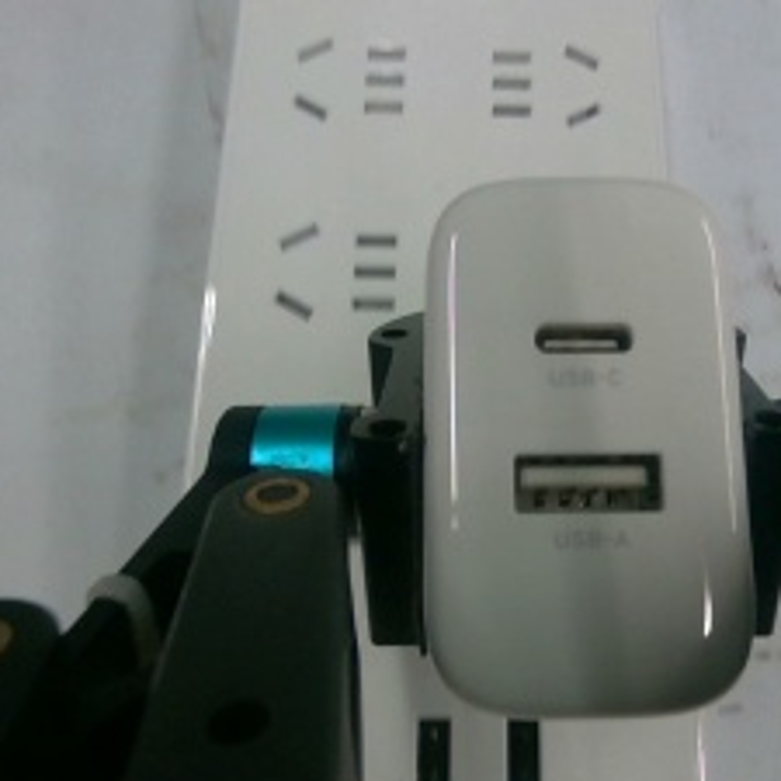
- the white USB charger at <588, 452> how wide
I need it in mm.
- 34 millimeters
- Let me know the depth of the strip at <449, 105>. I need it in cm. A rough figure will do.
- 15 centimeters
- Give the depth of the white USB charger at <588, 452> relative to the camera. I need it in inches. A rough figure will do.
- 3 inches
